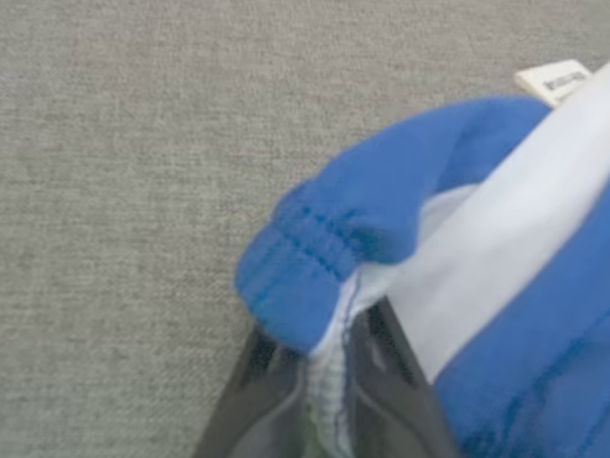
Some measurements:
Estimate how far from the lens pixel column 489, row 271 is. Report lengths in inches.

4.5

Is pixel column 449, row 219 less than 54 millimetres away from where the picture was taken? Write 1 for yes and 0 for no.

0

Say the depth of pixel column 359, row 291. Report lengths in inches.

3.9

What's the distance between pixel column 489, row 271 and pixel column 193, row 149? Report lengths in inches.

2.7

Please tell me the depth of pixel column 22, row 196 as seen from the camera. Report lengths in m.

0.121

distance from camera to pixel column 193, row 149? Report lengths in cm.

13.5

